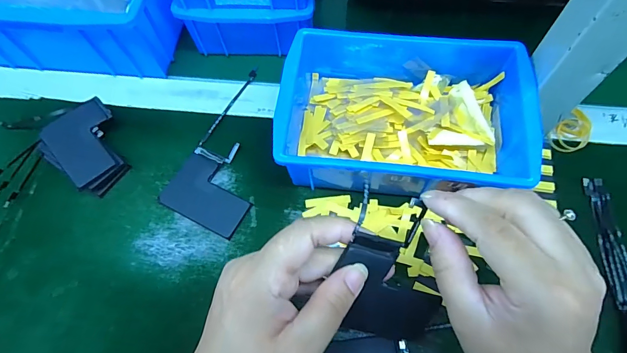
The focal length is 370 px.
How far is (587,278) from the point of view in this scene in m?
0.151

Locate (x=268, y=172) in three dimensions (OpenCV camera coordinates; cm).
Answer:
(-4.1, -0.4, 34.1)

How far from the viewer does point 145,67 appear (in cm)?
37.8

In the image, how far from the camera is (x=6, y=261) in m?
0.316

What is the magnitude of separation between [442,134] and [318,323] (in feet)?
0.662

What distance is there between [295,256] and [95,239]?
228 mm

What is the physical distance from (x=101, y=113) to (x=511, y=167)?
363mm

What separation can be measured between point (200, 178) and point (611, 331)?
0.358m

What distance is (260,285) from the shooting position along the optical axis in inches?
6.77

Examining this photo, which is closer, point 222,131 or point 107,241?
point 107,241

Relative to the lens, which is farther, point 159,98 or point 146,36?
point 159,98

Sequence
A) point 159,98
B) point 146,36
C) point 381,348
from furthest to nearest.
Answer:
point 159,98 → point 146,36 → point 381,348

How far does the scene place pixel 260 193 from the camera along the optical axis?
0.333 metres

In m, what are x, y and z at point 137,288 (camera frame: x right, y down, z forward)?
(-0.140, 0.090, 0.301)

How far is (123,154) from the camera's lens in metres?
0.349

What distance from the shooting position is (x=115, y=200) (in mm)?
339

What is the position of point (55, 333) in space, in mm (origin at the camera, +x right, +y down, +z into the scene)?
(-196, 120, 290)

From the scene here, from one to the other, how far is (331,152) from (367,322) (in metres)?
0.141

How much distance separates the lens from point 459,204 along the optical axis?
0.580 feet

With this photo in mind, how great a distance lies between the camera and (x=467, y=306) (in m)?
0.173

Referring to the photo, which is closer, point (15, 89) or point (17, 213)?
point (17, 213)

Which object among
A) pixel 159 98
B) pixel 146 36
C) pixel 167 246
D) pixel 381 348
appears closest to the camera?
pixel 381 348

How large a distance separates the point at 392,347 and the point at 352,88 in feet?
0.737
